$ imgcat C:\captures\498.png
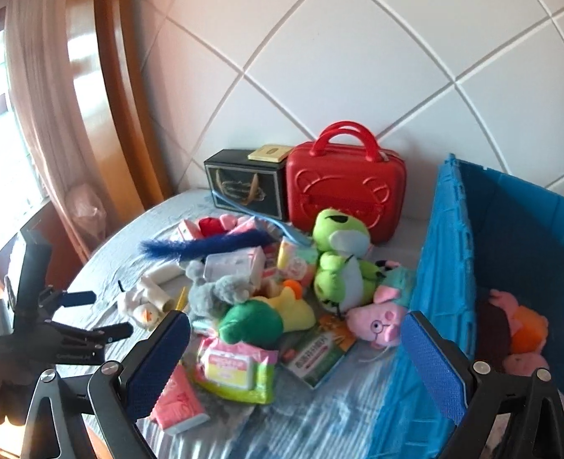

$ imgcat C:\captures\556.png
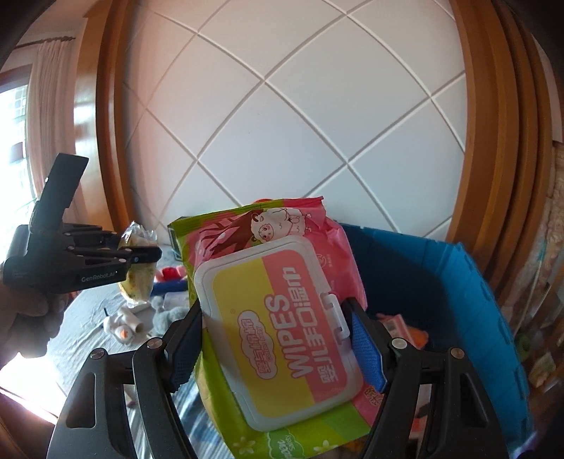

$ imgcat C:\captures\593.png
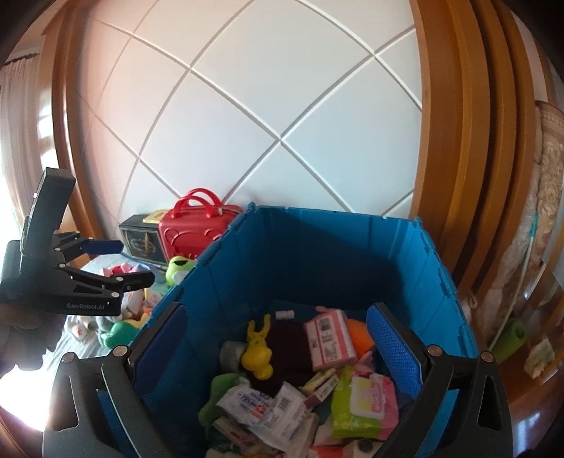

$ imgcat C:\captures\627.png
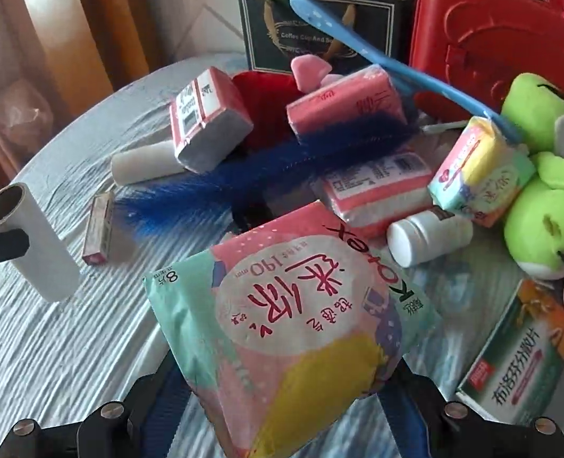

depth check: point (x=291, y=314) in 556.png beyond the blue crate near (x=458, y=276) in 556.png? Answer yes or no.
No.

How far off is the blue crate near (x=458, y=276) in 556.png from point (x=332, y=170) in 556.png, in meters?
0.51 metres.

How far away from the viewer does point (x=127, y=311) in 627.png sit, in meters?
0.31 metres.

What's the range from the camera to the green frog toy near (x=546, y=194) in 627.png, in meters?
0.23 metres.

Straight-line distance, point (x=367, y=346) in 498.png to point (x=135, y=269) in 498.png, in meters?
0.64 metres.

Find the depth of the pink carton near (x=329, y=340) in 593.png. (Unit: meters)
0.39 metres.

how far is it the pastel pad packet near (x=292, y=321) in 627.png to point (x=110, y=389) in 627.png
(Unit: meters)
0.27 metres.

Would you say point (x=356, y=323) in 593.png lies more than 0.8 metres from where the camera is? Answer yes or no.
No.

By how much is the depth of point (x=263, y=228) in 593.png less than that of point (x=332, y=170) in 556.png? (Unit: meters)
0.17 metres.

